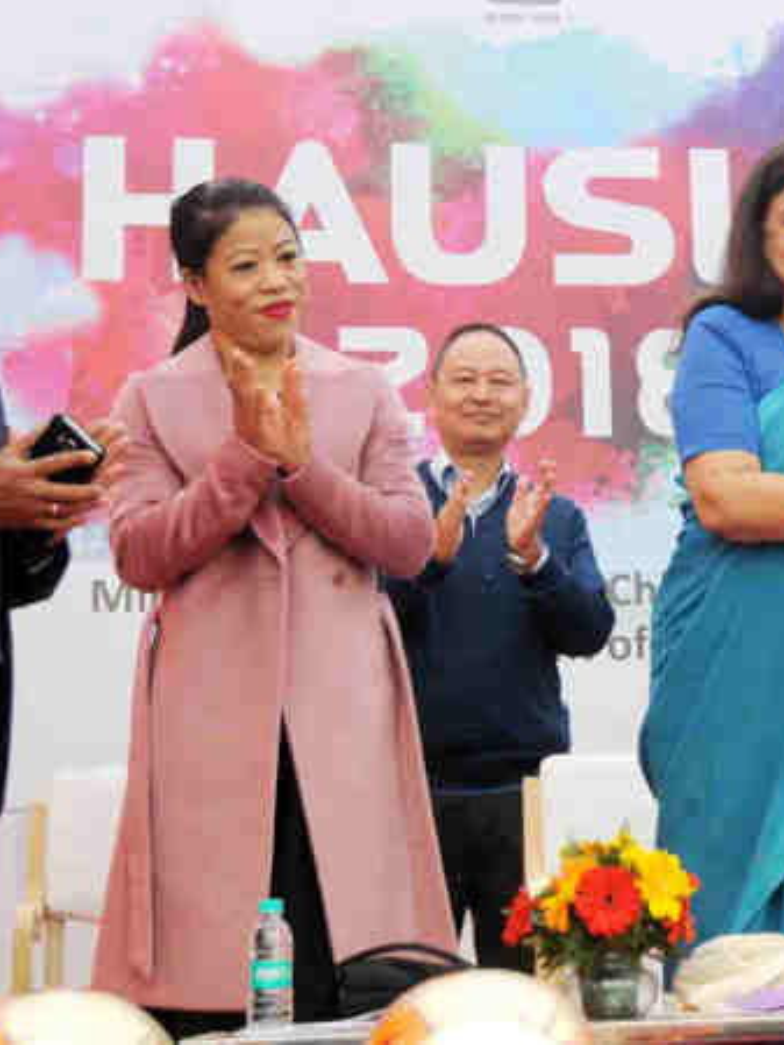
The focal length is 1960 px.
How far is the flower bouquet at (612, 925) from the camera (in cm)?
241.2
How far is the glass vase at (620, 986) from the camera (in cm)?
237.1
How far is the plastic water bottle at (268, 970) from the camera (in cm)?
248.0
